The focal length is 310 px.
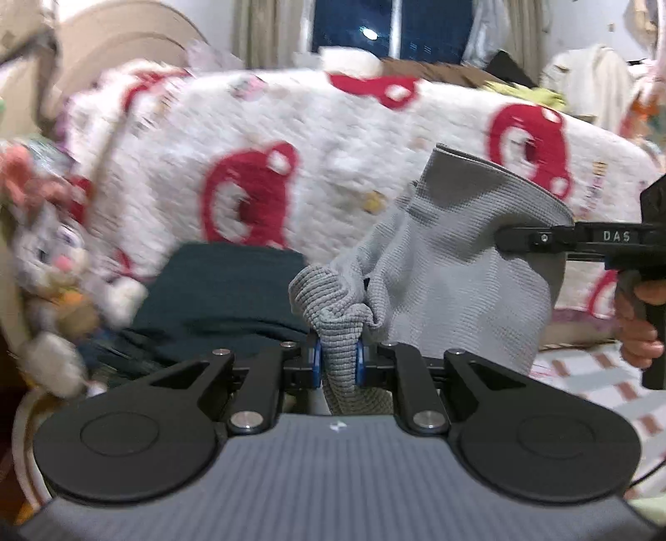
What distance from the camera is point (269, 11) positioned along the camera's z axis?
5.244 feet

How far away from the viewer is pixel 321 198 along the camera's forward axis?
1.783 feet

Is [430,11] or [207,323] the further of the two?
[430,11]

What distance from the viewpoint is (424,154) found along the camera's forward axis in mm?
529

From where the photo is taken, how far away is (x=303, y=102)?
1.701 feet

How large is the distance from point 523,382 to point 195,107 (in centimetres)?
64.8

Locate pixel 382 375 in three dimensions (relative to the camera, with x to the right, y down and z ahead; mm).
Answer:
(15, 38, 99)

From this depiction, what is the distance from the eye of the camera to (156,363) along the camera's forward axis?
260 mm

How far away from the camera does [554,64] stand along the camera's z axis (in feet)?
3.771

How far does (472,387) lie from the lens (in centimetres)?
7.1

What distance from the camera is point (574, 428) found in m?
0.046

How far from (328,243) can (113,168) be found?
47.9 centimetres

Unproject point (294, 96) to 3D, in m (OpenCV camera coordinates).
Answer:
(-0.077, -0.303, 0.518)

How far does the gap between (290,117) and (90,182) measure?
0.447 metres

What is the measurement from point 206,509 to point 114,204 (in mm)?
676

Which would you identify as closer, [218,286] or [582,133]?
[218,286]

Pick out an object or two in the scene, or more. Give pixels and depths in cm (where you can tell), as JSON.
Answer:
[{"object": "dark window", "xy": [391, 29]}, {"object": "folded dark teal garment", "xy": [224, 291], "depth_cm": 34.7}]

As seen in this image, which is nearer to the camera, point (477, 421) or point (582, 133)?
point (477, 421)
